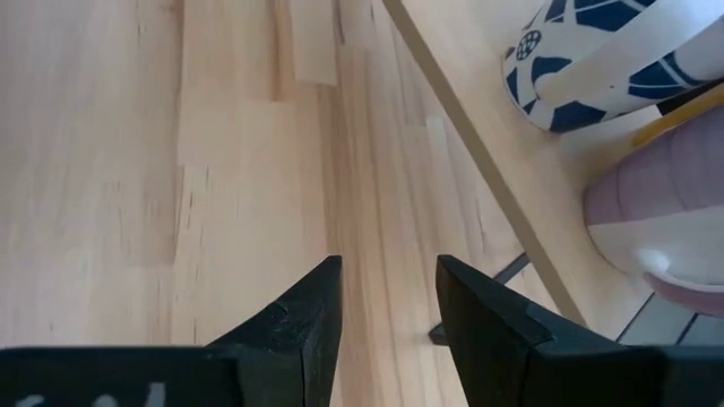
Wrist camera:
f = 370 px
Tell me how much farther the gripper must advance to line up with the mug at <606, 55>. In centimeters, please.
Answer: 7.4 cm
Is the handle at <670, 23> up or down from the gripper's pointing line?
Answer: up
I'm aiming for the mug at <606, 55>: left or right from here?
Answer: right
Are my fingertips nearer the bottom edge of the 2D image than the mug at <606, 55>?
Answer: yes
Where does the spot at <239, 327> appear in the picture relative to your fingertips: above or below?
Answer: below
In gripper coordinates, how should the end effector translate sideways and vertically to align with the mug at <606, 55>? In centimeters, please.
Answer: 9.6 cm to the right, 6.2 cm up
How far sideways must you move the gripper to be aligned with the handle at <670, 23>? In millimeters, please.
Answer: 97 mm to the right
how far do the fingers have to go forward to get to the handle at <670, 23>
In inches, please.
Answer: 1.8 in
